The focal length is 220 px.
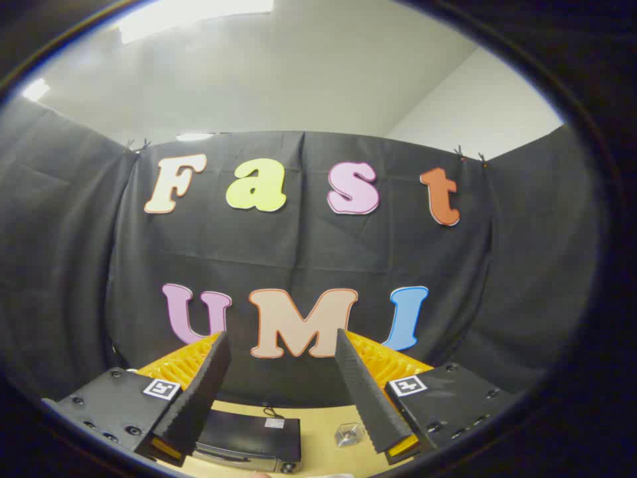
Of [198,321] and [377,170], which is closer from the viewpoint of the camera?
[198,321]

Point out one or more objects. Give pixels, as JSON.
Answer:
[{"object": "black cloth", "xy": [56, 265]}, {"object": "table", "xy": [321, 441]}]

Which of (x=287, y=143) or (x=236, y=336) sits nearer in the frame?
(x=236, y=336)

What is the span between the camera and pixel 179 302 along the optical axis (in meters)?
0.639

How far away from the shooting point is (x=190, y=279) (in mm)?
657

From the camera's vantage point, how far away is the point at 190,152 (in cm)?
73.4

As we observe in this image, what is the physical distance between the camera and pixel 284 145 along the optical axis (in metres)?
0.772

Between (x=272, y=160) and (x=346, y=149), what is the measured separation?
29.3 centimetres

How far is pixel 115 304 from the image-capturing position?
0.596m

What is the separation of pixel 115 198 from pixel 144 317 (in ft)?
2.026

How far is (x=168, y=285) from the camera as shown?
0.643 metres

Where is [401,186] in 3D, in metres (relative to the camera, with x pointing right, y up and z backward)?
(0.331, 0.233, -0.789)

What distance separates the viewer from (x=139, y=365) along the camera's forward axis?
561 millimetres

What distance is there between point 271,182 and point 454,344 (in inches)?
43.63

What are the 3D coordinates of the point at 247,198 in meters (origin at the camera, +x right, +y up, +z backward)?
(-0.244, 0.167, -0.722)

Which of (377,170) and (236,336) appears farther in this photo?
(377,170)

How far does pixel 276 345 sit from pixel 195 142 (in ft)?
3.236

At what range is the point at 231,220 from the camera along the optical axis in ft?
2.307
